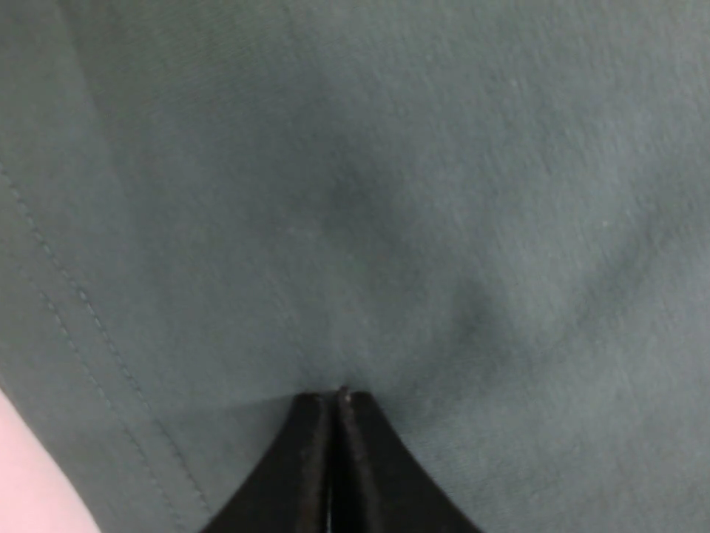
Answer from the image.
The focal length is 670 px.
What is the true 3D distance from point x=604, y=172 to point x=527, y=233, in cm? Answer: 1.4 cm
depth of point x=527, y=233
Report lengths in cm. Answer: 10.2 cm
Find the depth of point x=286, y=341. Report lengths in cm. Answer: 10.8 cm
How far is it from point x=42, y=230 over to point x=18, y=179, in cm? Answer: 0.8 cm
Estimate the camera's range to point x=581, y=146. Report lengths in cm. Answer: 10.0 cm
